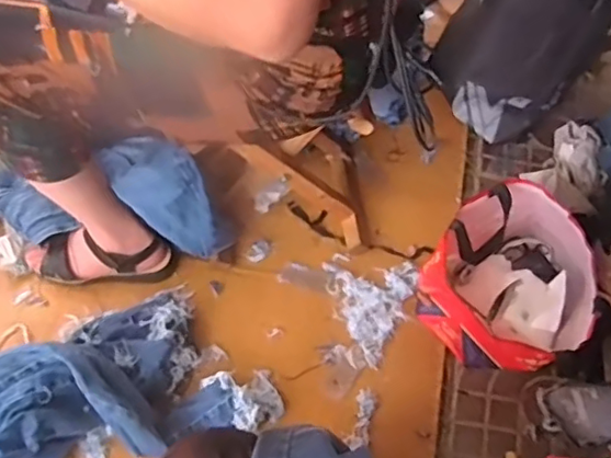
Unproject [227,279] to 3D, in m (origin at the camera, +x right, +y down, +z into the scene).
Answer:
(-0.130, 0.087, 1.086)

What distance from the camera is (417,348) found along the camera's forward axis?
3.277 feet

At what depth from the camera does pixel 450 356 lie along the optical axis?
0.995m

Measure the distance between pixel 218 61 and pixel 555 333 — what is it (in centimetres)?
61.2

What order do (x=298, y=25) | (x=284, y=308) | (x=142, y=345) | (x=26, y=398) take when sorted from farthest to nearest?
1. (x=284, y=308)
2. (x=142, y=345)
3. (x=26, y=398)
4. (x=298, y=25)

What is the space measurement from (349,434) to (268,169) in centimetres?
42.6

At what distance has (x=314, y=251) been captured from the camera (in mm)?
1117

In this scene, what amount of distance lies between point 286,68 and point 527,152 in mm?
681

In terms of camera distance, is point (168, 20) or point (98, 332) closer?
point (168, 20)

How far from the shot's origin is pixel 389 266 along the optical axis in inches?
42.81

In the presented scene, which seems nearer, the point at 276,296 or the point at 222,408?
the point at 222,408

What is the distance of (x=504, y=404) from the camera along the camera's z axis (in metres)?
0.941

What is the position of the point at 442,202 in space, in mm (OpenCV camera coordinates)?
(276, -54, 1271)

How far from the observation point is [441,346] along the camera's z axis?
3.283 feet

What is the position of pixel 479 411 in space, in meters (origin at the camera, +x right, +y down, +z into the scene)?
(0.264, 0.277, 0.939)

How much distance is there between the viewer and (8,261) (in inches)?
43.24

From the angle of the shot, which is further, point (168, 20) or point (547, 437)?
point (547, 437)

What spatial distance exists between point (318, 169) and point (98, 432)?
23.77 inches

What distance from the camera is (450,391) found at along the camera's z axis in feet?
3.152

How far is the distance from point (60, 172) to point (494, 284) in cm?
67.3

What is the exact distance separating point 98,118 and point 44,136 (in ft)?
0.234

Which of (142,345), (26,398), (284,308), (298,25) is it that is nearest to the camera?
(298,25)

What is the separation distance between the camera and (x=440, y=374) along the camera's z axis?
0.974 meters
